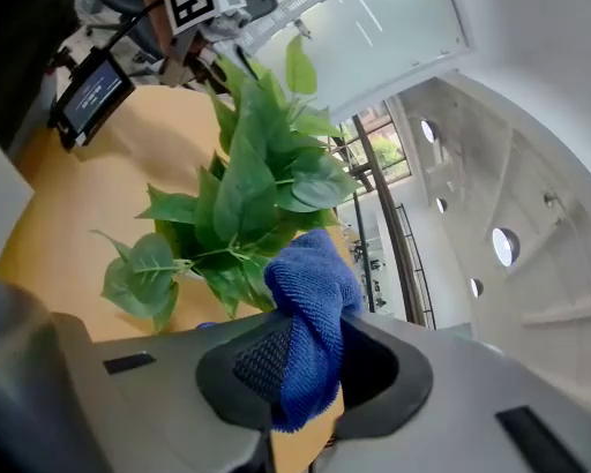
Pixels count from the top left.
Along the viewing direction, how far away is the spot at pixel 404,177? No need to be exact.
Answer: About 19ft
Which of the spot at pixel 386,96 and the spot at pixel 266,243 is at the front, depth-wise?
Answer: The spot at pixel 266,243
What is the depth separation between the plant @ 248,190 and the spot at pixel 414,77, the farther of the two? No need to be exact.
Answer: About 3ft
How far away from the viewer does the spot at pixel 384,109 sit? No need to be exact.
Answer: About 13ft
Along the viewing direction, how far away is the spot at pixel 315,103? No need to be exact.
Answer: About 5ft
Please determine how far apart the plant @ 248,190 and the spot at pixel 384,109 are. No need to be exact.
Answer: About 20ft
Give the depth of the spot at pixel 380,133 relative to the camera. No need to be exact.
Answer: About 16ft
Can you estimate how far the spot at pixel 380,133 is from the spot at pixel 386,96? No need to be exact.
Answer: About 15ft
